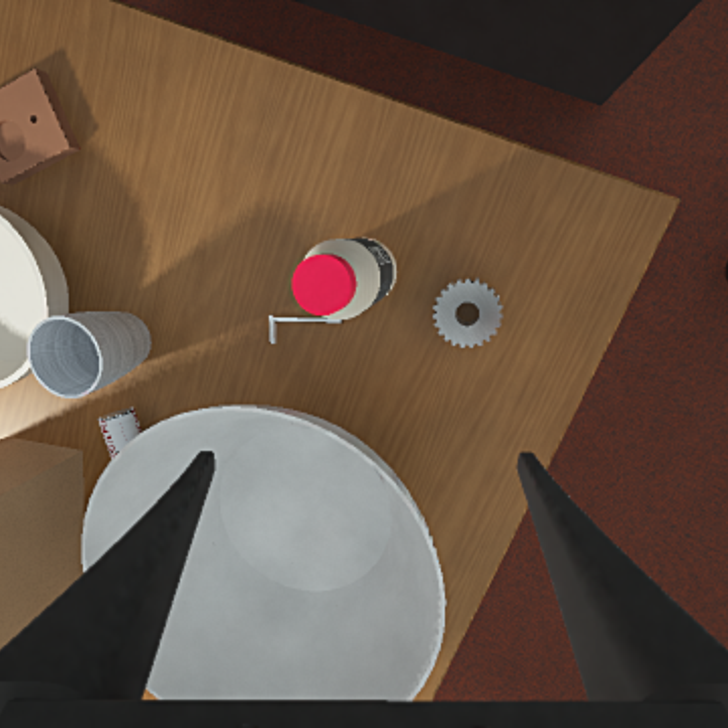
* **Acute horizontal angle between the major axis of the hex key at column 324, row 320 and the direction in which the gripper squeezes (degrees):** 1
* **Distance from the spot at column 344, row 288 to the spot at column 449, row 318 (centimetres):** 10.3
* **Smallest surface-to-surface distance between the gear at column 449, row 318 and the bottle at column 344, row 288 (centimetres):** 3.0
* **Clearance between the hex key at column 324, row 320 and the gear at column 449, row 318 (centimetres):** 6.3
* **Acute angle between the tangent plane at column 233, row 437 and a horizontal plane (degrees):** 60
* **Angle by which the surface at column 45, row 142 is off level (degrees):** 0
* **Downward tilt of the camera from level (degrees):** 73
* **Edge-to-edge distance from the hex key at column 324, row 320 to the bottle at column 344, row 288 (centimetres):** 1.3
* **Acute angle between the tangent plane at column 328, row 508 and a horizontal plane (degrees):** 0
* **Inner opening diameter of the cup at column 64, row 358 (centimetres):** 5.0
